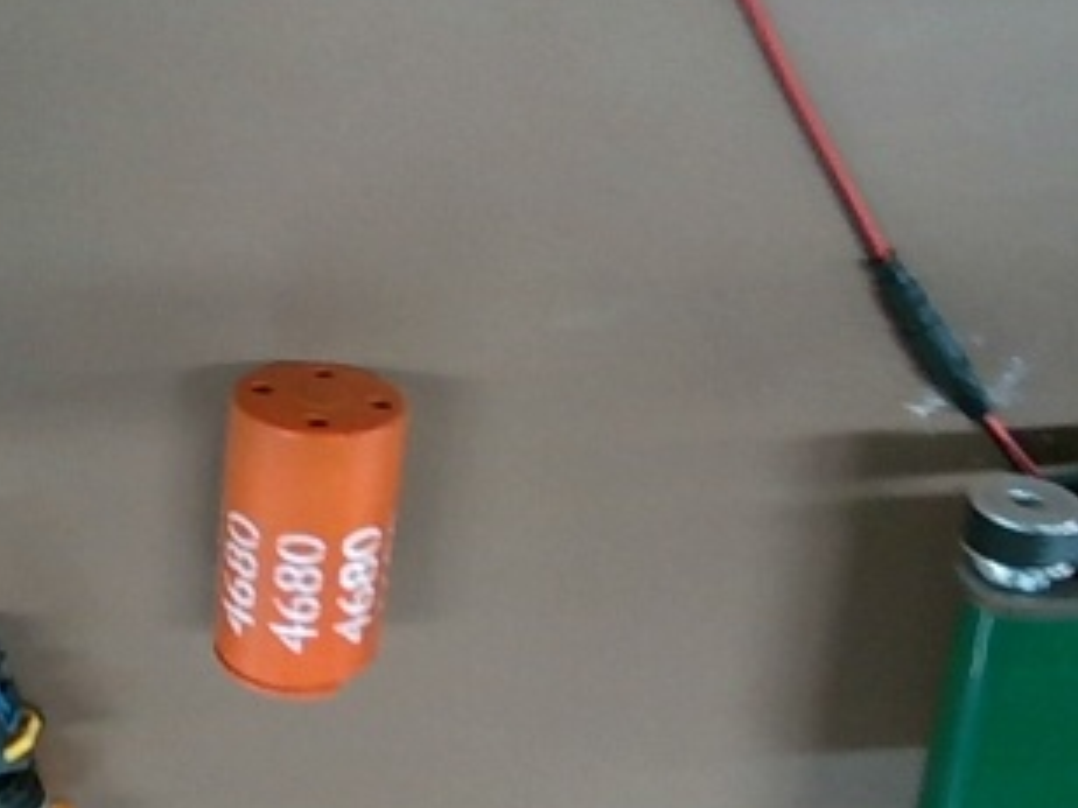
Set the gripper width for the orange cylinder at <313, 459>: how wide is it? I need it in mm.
43 millimetres.
